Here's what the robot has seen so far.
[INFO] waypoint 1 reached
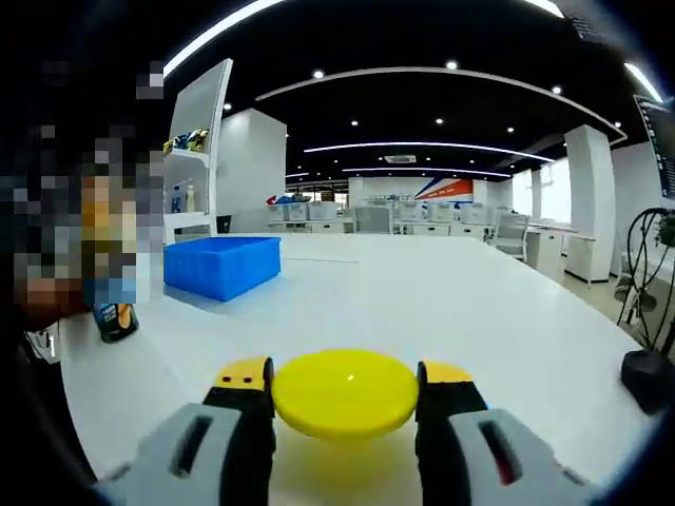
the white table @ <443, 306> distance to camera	27.9 cm
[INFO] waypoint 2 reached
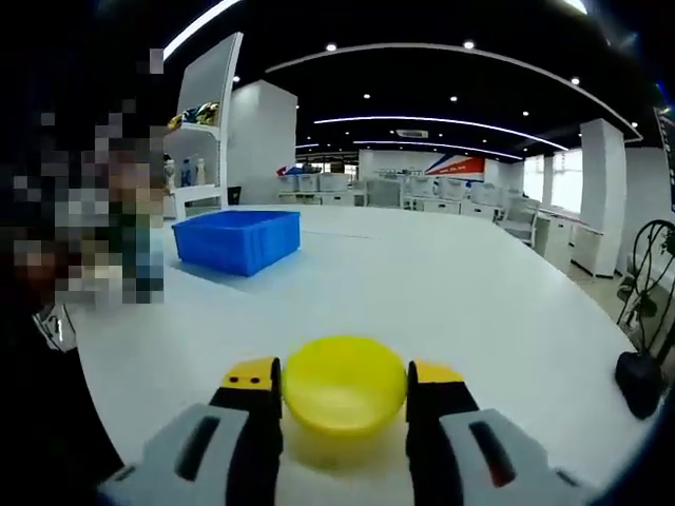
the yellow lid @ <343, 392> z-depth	8.6 cm
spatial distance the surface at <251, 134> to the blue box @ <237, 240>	302.2 cm
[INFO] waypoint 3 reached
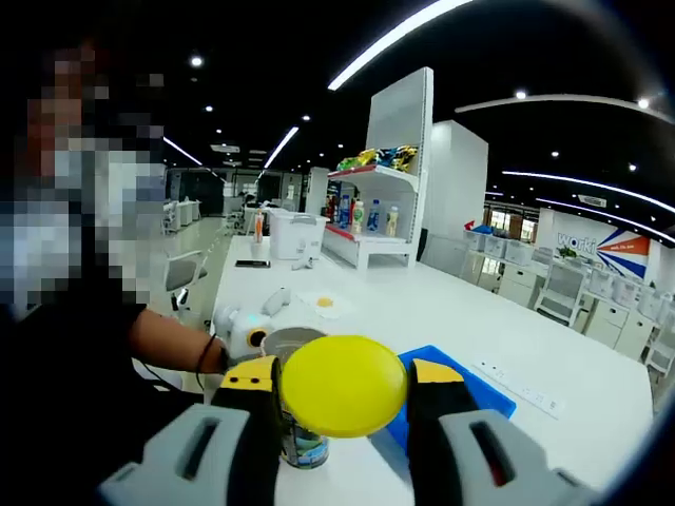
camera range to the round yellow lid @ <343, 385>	8.6 cm
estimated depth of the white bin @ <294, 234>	112.2 cm
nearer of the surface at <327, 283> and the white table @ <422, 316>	the white table @ <422, 316>
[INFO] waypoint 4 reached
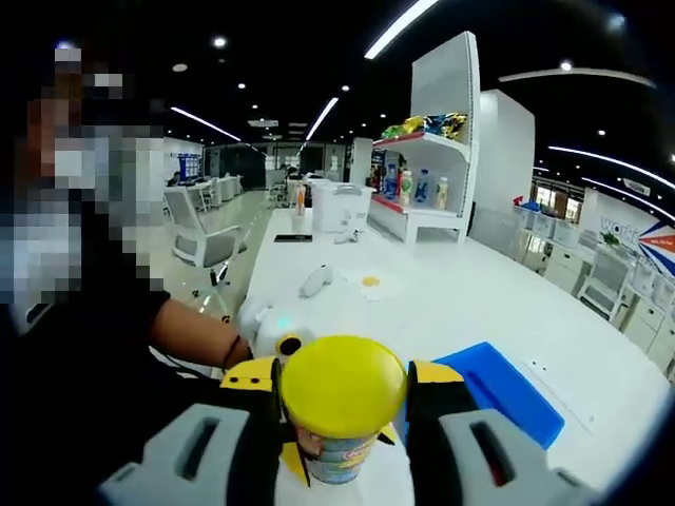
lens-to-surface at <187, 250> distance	130.2 cm
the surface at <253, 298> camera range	22.9 cm
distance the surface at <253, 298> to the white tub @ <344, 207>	88.7 cm
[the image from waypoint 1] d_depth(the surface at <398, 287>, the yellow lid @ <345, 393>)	28.3 cm
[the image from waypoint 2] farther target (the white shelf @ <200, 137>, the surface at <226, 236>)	the white shelf @ <200, 137>
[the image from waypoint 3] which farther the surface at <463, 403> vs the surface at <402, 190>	the surface at <402, 190>
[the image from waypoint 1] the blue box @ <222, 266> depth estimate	27.0 cm
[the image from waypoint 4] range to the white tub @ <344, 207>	106.6 cm
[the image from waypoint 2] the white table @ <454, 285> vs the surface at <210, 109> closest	the white table @ <454, 285>
